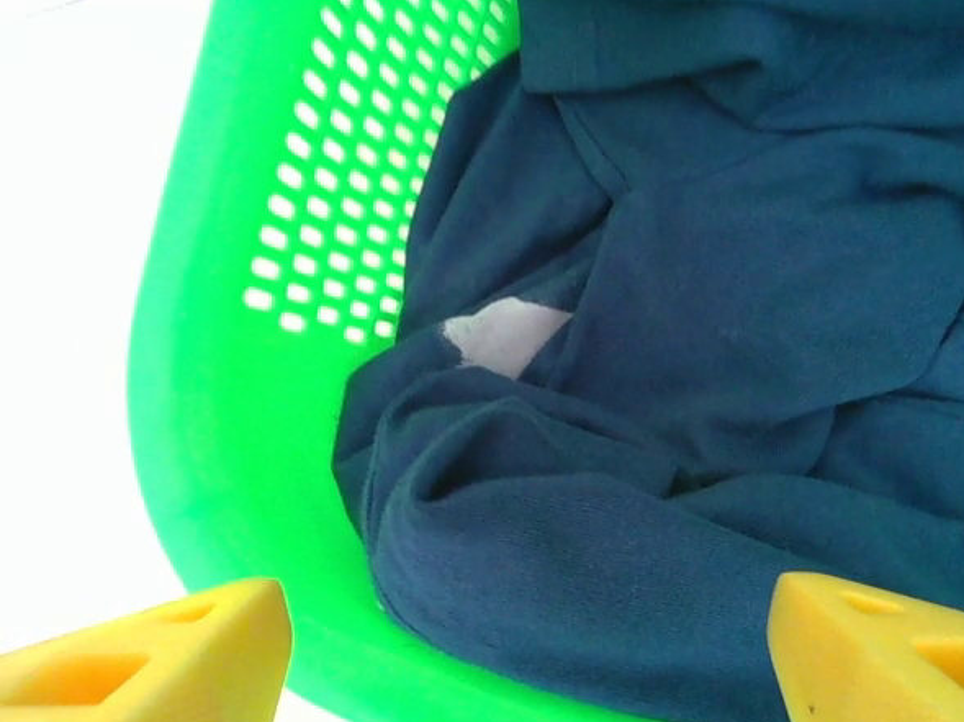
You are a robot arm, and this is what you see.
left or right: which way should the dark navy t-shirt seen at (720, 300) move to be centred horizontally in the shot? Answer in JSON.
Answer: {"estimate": "left"}
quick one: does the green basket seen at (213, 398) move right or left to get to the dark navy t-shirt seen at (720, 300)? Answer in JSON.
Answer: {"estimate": "right"}
